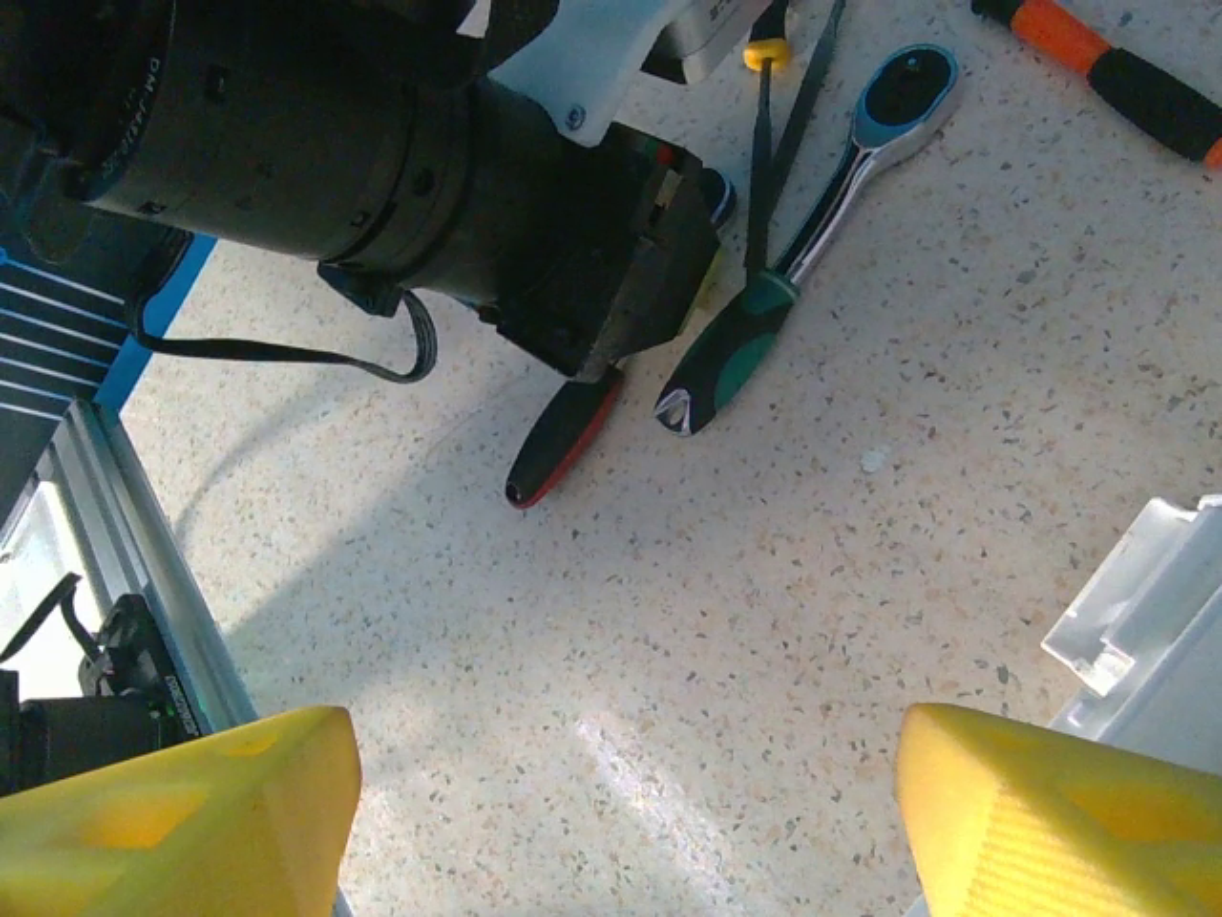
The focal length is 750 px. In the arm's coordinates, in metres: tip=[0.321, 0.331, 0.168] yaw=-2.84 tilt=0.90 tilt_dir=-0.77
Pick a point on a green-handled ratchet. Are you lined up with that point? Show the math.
Green-handled ratchet: at (825, 222)
Spot straight below the gripper: (896, 711)
Offset right in the picture ~ -0.002 m
Offset up in the picture ~ 0.160 m
Picture right, in the arm's axes = (cos(yaw), sin(yaw)) = (cos(-2.84), sin(-2.84)) = (-0.955, -0.297)
Picture up, in the arm's axes = (-sin(yaw), cos(yaw)) = (0.297, -0.955)
Move = offset right * picture right + offset up * picture up = -0.002 * (-0.955, -0.297) + 0.160 * (0.297, -0.955) = (0.049, -0.152) m
Target = tip + move = (0.321, 0.331) + (0.049, -0.152) = (0.370, 0.179) m
Length of the move = sqrt(0.049**2 + (-0.152)**2) = 0.160 m
Lined up (within 0.02 m)? 0.160 >= 0.02, so no
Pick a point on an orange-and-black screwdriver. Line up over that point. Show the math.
Orange-and-black screwdriver: at (1116, 69)
Spot straight below the gripper: (896, 711)
Offset right in the picture ~ 0.086 m
Offset up in the picture ~ 0.175 m
Picture right, in the arm's axes = (cos(yaw), sin(yaw)) = (cos(-2.84), sin(-2.84)) = (-0.955, -0.297)
Picture up, in the arm's axes = (-sin(yaw), cos(yaw)) = (0.297, -0.955)
Move = offset right * picture right + offset up * picture up = 0.086 * (-0.955, -0.297) + 0.175 * (0.297, -0.955) = (-0.030, -0.193) m
Target = tip + move = (0.321, 0.331) + (-0.030, -0.193) = (0.291, 0.138) m
Length of the move = sqrt((-0.030)**2 + (-0.193)**2) = 0.195 m
Lined up to begin with (within 0.02 m)? 0.195 >= 0.02, so no
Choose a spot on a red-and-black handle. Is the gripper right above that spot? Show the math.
Red-and-black handle: at (558, 440)
Spot straight below the gripper: (896, 711)
Offset right in the picture ~ -0.111 m
Offset up in the picture ~ 0.100 m
Picture right, in the arm's axes = (cos(yaw), sin(yaw)) = (cos(-2.84), sin(-2.84)) = (-0.955, -0.297)
Picture up, in the arm's axes = (-sin(yaw), cos(yaw)) = (0.297, -0.955)
Move = offset right * picture right + offset up * picture up = -0.111 * (-0.955, -0.297) + 0.100 * (0.297, -0.955) = (0.136, -0.063) m
Target = tip + move = (0.321, 0.331) + (0.136, -0.063) = (0.457, 0.268) m
Length of the move = sqrt(0.136**2 + (-0.063)**2) = 0.150 m
Lined up (within 0.02 m)? 0.150 >= 0.02, so no
